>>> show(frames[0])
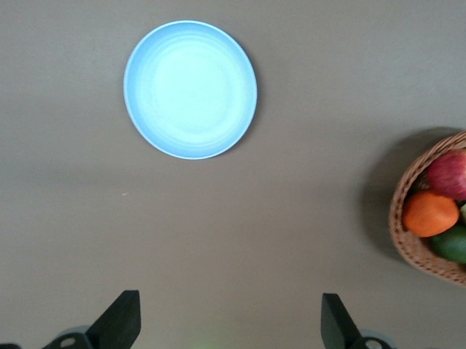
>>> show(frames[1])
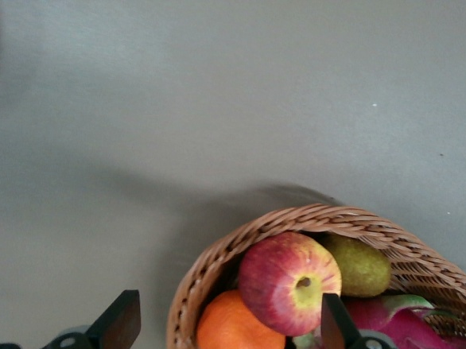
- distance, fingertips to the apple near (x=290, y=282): 5.3 cm.
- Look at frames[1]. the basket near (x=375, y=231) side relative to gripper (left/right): Right.
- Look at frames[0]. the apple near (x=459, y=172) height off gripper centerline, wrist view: Up: 6.9 cm.
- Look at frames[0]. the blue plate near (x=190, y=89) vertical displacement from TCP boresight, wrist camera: Up: 19.6 cm.
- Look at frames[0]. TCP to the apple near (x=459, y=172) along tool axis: 25.0 cm.
